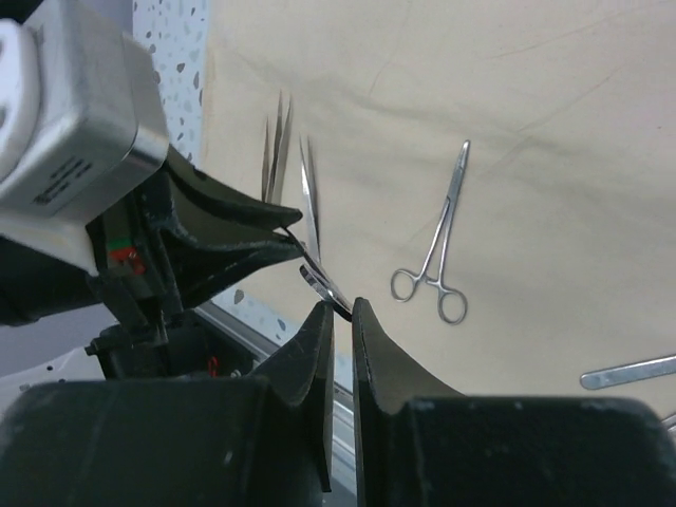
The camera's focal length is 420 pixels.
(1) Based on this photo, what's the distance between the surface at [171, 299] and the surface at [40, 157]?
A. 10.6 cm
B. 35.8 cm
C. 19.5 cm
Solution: A
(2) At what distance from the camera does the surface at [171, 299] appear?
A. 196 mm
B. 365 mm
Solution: A
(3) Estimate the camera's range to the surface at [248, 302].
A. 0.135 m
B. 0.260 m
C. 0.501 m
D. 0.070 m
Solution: C
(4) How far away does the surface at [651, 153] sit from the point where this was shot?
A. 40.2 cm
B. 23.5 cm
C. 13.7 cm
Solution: B
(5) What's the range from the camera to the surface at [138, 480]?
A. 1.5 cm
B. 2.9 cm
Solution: B
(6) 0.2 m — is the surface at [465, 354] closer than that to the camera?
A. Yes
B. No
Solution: B
